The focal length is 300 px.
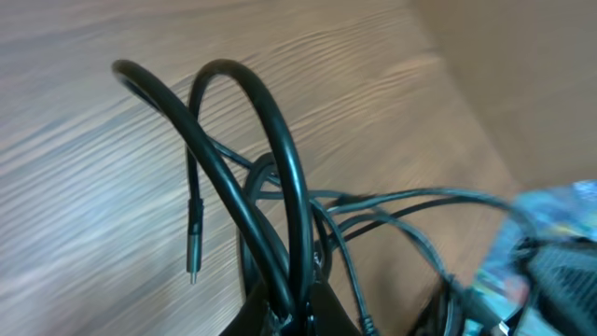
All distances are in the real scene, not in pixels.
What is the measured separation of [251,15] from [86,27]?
0.233 metres

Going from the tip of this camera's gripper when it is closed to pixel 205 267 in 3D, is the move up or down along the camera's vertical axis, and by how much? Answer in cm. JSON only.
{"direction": "down", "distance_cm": 8.0}

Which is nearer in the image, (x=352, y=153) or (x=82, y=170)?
(x=82, y=170)

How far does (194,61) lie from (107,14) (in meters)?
0.112

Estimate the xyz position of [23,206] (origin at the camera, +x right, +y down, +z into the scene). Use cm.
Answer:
(-25.9, 3.6, 28.2)

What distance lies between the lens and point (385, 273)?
0.474 m

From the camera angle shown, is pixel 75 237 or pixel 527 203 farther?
pixel 527 203

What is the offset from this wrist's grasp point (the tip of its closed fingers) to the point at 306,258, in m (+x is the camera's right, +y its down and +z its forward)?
(0.003, -0.012, -0.021)

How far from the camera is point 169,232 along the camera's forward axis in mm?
338

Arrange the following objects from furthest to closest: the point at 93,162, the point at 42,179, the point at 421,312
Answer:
the point at 421,312 > the point at 93,162 > the point at 42,179

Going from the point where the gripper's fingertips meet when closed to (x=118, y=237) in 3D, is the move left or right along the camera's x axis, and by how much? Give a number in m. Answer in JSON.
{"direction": "left", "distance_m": 0.187}

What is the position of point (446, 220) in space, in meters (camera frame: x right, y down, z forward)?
(0.285, 0.101, 0.586)

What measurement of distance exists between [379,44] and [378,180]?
12.11 inches

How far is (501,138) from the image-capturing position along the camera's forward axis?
0.748 m

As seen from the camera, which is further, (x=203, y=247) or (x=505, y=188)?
(x=505, y=188)

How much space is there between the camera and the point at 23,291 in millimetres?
266

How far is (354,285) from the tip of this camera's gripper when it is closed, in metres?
0.374

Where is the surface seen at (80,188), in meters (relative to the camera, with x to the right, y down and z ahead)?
(-0.224, 0.020, 0.307)

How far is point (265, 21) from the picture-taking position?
0.497m

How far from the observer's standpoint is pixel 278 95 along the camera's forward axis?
46.7 centimetres

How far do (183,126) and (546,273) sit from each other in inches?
8.10

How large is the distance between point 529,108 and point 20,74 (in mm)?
887

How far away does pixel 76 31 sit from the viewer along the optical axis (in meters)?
0.348

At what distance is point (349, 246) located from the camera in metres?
0.453

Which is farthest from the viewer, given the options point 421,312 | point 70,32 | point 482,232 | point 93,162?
point 482,232

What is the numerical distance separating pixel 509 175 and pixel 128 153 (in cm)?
84.0

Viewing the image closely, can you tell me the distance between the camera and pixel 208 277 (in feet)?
1.130
